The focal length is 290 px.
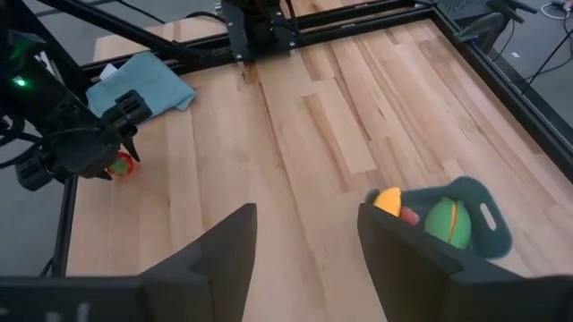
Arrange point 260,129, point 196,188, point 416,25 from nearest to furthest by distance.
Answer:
1. point 196,188
2. point 260,129
3. point 416,25

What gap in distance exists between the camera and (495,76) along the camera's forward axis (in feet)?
1.67

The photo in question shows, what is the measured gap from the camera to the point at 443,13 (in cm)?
59.9

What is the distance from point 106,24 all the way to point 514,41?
2194mm

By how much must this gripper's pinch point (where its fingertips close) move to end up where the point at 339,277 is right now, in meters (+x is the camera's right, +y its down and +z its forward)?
(0.061, 0.129, 0.263)

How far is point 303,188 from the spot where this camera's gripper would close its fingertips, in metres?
0.33

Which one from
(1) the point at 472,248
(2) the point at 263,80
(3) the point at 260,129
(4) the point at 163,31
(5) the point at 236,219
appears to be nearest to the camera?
(5) the point at 236,219

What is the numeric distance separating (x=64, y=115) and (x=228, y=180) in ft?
0.74

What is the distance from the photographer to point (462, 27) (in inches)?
22.41

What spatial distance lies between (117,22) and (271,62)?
274 mm

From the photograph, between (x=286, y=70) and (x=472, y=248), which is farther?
(x=286, y=70)

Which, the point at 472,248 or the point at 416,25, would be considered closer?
the point at 472,248

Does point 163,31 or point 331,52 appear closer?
point 331,52

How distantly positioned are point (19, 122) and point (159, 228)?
208 mm

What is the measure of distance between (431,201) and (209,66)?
474mm

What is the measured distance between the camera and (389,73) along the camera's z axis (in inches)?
21.54

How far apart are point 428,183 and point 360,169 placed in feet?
0.33

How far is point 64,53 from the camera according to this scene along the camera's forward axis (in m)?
0.50

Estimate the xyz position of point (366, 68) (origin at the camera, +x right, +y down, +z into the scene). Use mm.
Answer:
(160, -183, 558)

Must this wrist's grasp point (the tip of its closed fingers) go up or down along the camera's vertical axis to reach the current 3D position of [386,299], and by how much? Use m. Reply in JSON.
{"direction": "down", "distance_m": 0.021}

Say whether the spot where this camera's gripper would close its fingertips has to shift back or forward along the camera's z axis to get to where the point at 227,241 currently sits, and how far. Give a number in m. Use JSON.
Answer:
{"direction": "back", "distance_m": 0.036}

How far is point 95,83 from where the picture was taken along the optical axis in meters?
0.57

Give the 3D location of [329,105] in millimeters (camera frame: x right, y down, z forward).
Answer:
(81, -104, 518)

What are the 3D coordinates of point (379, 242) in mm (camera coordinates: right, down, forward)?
(29, 24, 88)

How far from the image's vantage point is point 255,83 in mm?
557

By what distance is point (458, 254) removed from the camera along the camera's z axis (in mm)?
66

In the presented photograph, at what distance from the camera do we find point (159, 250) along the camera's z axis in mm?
406
